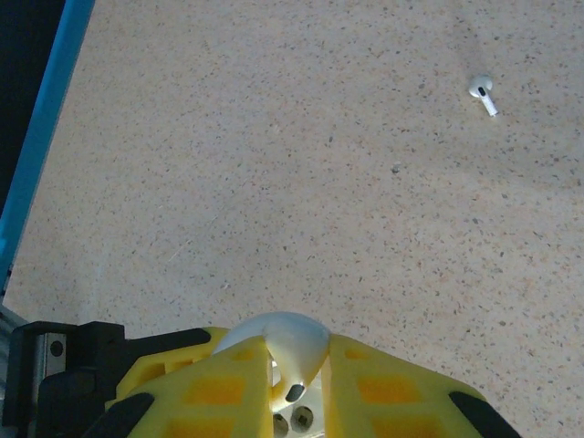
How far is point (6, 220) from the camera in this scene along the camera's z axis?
0.52m

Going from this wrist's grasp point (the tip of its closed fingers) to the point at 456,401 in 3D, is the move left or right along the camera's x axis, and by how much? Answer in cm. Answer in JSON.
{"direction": "right", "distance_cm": 2.6}

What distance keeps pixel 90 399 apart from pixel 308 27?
34.5 cm

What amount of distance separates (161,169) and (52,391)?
0.30 meters

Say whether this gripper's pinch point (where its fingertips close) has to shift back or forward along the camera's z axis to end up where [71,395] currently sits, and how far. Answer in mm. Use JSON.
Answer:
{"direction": "forward", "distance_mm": 26}

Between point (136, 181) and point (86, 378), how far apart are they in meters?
0.32

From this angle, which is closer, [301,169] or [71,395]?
[71,395]

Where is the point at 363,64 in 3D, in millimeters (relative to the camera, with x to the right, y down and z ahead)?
(62, -141, 316)

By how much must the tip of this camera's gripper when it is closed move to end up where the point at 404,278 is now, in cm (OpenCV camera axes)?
(8.5, 0.9, 18.5)

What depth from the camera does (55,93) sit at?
0.51 meters

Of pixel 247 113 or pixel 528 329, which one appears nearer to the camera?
pixel 528 329

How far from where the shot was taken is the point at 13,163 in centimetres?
52.5

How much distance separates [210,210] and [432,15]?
0.27 meters

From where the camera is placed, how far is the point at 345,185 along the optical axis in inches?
12.10

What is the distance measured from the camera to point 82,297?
41.9cm

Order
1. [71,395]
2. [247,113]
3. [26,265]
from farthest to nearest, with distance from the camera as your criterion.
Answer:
[26,265] > [247,113] > [71,395]

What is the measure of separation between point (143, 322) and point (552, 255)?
0.37 meters

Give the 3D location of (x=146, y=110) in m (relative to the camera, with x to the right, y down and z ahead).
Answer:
(-0.173, -0.131, 0.417)

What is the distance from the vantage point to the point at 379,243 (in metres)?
0.29

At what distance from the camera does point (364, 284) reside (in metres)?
0.29

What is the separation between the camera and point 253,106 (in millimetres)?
357

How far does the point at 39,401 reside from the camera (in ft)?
0.39

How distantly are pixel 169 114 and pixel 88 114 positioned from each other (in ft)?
0.46

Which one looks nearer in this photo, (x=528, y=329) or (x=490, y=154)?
(x=528, y=329)

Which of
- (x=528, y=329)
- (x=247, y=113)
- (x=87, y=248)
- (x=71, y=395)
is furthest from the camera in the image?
(x=87, y=248)

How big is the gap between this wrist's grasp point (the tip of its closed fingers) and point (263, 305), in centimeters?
23.6

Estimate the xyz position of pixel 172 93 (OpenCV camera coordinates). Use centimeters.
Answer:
(-13.8, -14.7, 40.5)
